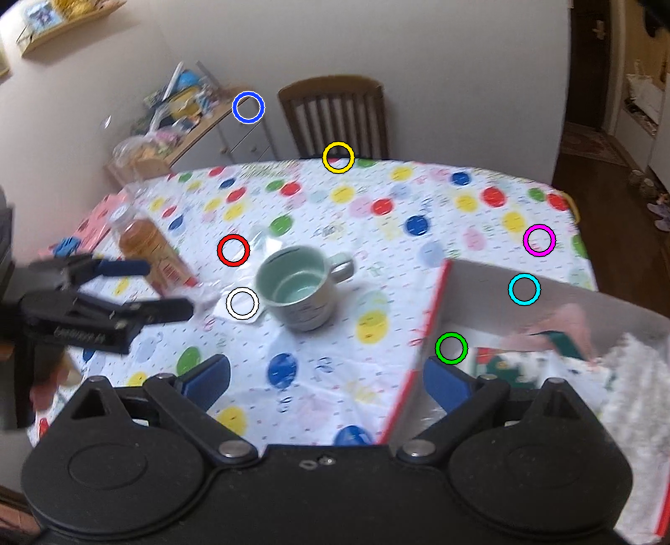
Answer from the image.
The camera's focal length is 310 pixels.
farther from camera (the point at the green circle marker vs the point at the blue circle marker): the point at the blue circle marker
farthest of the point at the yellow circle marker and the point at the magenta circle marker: the point at the yellow circle marker
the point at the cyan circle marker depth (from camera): 271 mm
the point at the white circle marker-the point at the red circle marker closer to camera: the point at the white circle marker
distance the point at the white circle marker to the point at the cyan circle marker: 371 mm
